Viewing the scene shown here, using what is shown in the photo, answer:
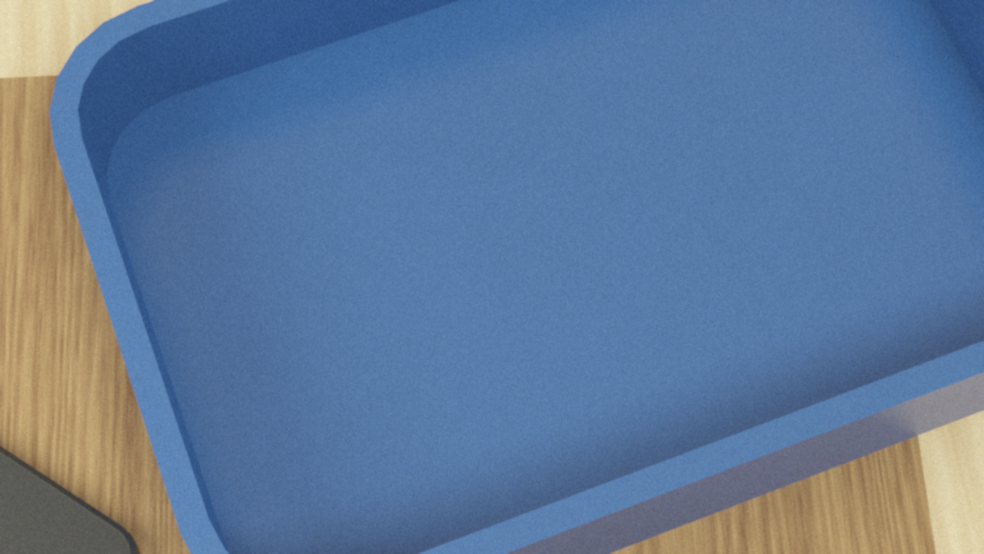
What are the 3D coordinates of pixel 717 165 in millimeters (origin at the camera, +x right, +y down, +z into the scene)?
(65, -32, 519)

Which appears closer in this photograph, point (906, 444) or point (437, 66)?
point (906, 444)

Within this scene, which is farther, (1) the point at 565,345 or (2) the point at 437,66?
(2) the point at 437,66

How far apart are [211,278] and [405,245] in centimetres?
5.5

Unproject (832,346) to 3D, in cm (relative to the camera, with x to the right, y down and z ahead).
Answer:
(9.4, 1.9, 49.7)

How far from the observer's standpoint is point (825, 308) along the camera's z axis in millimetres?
501

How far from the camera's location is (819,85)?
529 mm

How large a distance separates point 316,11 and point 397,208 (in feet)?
0.200

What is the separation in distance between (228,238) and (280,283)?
0.067 ft

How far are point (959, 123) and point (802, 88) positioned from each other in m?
0.046

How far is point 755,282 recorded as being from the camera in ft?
1.654

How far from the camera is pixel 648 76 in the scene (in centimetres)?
53.0

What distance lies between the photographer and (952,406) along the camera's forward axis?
18.67 inches

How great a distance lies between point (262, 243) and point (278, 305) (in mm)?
20

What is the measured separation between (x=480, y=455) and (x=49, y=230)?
14.0cm

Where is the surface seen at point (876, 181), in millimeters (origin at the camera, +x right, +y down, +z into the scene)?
(110, -27, 517)

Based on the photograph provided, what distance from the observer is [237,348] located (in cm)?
49.7

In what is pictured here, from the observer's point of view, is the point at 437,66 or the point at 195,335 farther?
the point at 437,66

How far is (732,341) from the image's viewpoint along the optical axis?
49.7 centimetres

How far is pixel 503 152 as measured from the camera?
0.520 metres

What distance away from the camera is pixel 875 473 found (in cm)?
48.6
